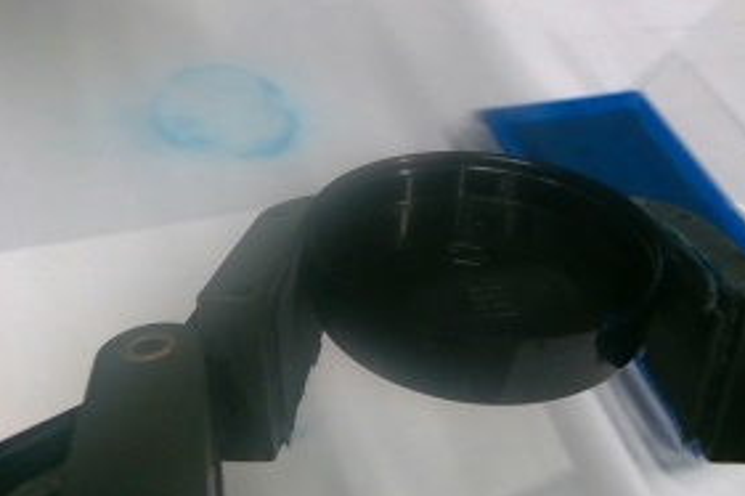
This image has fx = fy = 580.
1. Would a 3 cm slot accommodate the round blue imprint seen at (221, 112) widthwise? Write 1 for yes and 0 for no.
0
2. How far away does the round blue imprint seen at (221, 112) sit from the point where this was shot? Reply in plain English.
The camera sees the round blue imprint seen at (221, 112) at a depth of 7.9 in.
